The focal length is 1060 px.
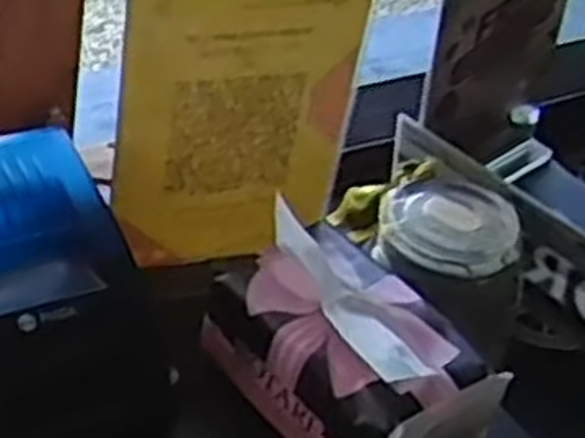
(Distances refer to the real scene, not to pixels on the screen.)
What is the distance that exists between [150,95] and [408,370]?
20.5cm

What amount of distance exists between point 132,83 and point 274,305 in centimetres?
14.4

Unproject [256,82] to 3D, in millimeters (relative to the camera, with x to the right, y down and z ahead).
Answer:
(-21, -79, 613)

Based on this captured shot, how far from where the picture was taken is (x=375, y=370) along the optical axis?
0.520m

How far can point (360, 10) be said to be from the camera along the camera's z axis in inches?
23.64

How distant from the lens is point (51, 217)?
1.822ft

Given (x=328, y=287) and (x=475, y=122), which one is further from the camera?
(x=475, y=122)

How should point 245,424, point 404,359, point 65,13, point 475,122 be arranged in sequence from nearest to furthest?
point 404,359, point 245,424, point 65,13, point 475,122

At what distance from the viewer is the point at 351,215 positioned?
30.35 inches

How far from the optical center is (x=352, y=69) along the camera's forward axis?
2.078 feet

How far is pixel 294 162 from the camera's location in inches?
26.24

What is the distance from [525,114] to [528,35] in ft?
0.422

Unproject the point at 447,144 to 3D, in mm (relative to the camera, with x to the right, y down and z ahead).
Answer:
(108, -53, 774)

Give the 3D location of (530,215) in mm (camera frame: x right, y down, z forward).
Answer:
(158, -2, 745)

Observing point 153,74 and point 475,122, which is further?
point 475,122

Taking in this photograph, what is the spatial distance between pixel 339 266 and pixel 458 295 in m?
0.143

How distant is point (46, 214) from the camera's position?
55.5cm

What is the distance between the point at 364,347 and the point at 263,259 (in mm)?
88

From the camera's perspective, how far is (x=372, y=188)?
77.1cm

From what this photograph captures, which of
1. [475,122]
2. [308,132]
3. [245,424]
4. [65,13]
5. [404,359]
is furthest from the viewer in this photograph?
[475,122]

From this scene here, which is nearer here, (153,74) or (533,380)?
(153,74)

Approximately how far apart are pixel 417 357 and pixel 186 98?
19.1 centimetres

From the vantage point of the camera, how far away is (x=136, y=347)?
1.777ft
